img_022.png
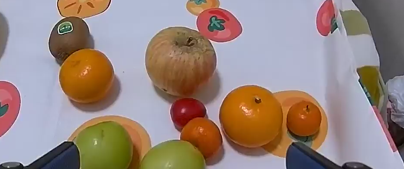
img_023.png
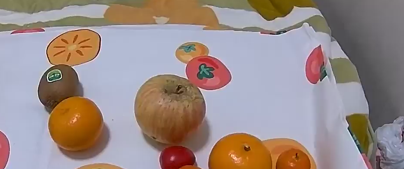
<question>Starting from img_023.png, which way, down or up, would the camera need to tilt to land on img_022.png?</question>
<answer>down</answer>
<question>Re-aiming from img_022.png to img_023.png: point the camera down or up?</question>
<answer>up</answer>
